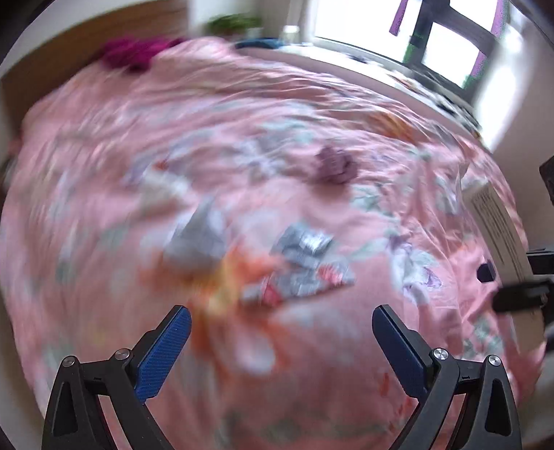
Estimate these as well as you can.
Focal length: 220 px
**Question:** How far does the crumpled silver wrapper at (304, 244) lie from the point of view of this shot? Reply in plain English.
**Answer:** The range from the camera to the crumpled silver wrapper at (304, 244) is 200 mm.

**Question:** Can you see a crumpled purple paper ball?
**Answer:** Yes

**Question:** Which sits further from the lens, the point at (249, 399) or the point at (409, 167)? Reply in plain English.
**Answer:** Out of the point at (409, 167) and the point at (249, 399), the one further from the camera is the point at (409, 167).

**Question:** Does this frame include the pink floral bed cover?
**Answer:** Yes

